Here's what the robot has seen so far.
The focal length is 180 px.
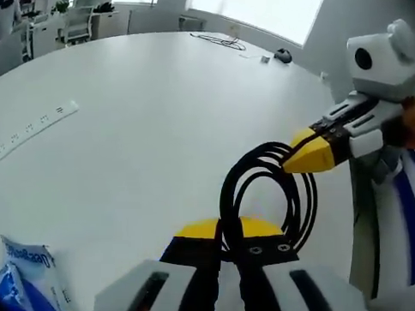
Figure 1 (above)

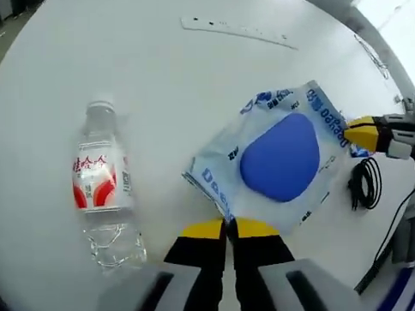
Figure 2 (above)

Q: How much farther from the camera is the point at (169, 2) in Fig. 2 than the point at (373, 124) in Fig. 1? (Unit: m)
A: 0.184 metres
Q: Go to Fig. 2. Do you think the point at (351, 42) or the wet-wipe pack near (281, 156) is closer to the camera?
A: the wet-wipe pack near (281, 156)
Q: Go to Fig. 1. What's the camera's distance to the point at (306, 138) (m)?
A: 0.150 metres
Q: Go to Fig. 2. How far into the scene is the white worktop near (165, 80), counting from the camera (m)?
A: 0.223 metres
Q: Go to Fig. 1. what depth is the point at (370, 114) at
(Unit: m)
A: 0.113 metres
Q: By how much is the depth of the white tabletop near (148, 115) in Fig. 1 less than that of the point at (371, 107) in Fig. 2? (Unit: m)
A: 0.069 metres
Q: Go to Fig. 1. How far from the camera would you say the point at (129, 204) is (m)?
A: 0.202 metres
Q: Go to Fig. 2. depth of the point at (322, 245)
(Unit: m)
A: 0.207 metres
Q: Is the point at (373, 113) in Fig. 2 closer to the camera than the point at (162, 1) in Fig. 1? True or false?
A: true
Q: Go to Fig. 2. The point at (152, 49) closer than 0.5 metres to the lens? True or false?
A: true
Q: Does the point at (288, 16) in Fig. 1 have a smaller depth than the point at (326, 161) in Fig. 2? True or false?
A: false
